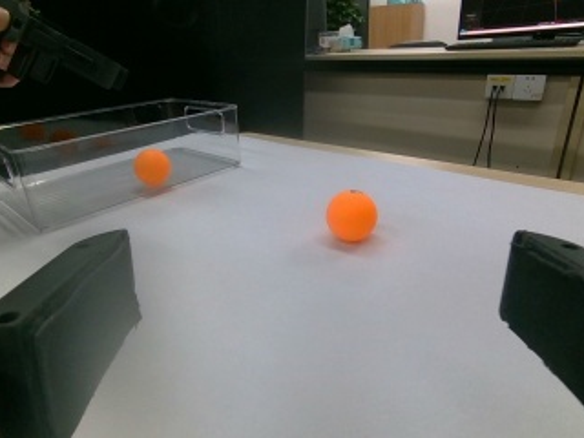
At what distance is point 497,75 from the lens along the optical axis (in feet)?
4.409

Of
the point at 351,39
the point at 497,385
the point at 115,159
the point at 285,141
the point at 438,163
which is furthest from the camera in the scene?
the point at 351,39

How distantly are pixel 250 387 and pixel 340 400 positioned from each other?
0.043m

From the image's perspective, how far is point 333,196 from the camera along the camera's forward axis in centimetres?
41.1

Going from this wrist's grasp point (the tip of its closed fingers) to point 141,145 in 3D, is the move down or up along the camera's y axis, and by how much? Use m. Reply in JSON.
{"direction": "up", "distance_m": 0.082}

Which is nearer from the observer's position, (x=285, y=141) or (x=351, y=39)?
(x=285, y=141)

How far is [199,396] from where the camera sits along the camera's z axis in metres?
0.185

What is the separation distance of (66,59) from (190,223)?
0.169 metres

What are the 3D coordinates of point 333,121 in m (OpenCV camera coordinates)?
(0.193, -0.461, 1.882)

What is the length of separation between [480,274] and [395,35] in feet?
7.209

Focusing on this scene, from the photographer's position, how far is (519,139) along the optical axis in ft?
4.614

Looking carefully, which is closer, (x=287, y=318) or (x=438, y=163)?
(x=287, y=318)

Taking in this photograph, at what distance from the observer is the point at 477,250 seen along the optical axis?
297 mm

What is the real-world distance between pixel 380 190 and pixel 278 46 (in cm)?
82.2

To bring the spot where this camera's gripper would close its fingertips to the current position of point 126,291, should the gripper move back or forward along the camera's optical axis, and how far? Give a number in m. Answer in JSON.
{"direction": "back", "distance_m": 0.026}

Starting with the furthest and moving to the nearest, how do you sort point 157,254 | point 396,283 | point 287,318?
point 157,254, point 396,283, point 287,318

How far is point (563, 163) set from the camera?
134.5 cm

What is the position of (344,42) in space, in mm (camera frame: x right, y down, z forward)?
(272, -925, 2086)

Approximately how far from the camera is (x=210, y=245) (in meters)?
0.322

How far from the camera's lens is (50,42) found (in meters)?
0.305

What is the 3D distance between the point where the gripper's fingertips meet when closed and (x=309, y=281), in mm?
161

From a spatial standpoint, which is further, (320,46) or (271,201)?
(320,46)

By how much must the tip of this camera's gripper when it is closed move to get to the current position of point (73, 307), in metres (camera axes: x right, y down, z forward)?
(-0.043, 0.009, -0.047)

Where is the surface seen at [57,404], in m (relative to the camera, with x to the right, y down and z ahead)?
(-0.037, 0.029, 0.061)

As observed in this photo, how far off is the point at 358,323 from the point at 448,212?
0.180 metres

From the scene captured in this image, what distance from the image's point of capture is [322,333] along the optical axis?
0.731 ft

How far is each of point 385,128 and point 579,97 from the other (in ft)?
2.205
